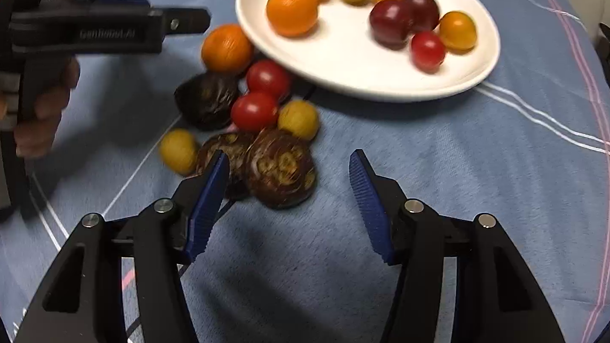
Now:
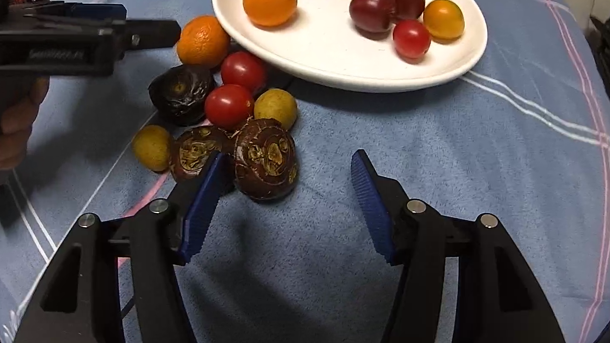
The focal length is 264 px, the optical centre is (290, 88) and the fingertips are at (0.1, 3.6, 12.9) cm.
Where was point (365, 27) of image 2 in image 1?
[383, 37]
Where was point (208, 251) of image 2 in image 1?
[216, 251]
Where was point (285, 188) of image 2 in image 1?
[302, 195]
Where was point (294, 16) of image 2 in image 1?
[315, 26]
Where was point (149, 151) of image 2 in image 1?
[175, 154]
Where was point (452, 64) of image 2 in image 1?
[467, 75]
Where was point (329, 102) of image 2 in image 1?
[349, 110]
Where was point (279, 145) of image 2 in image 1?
[292, 153]
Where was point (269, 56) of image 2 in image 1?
[292, 65]
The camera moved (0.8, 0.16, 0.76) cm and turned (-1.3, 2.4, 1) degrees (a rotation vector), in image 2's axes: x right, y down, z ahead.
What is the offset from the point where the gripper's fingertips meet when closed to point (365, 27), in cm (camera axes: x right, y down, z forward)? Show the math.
Match in image 1: (383, 37)
Lens distortion: small
With the camera's turn undone = (383, 37) rotated by (1.3, -2.4, -1) degrees = (370, 30)
Disparity in x = 370 − 365 = 5 px, too small to triangulate
Depth ≈ 19.8 cm
Right of the camera ≈ 5.9 cm
Down from the camera ≈ -4.8 cm
From the fingertips = (right, down, depth) − fingertips = (5.9, -4.8, 19.8) − (0.1, 3.6, 12.9) = (5.8, -8.4, 6.9) cm
If I closed now, would that point be between the fingertips? no
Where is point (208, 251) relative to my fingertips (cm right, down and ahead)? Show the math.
Match in image 1: (216, 251)
Lens distortion: too large to triangulate
Depth ≈ 11.3 cm
Right of the camera ≈ -4.3 cm
Down from the camera ≈ 8.5 cm
From the fingertips = (right, down, depth) − fingertips = (-4.3, 8.5, 11.3) − (0.1, 3.6, 12.9) = (-4.4, 4.9, -1.6) cm
If I closed now, would that point be between the fingertips? no
